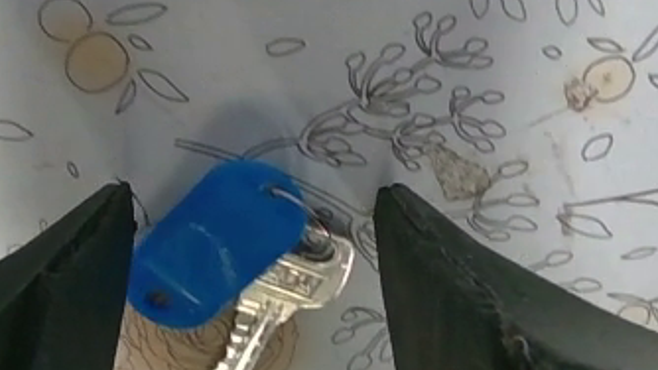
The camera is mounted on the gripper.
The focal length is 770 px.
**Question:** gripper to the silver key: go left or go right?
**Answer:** right

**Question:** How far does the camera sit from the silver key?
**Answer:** 16.0 centimetres

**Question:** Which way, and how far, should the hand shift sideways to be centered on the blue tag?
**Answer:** left 0.4 centimetres

